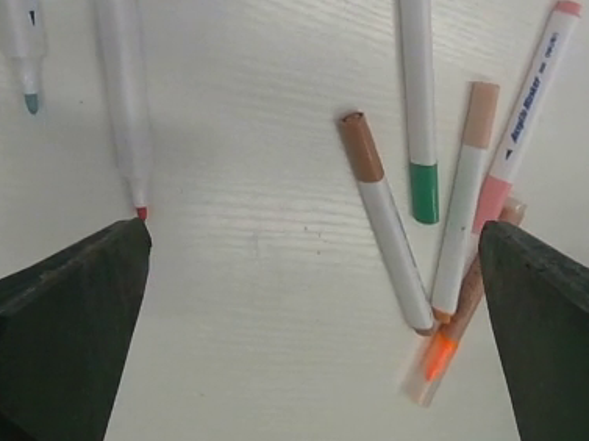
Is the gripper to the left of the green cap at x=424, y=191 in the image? yes
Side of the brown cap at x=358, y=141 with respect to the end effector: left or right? right
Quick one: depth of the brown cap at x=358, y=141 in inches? 10.5 inches
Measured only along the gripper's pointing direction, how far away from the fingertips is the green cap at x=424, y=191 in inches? 3.5 inches
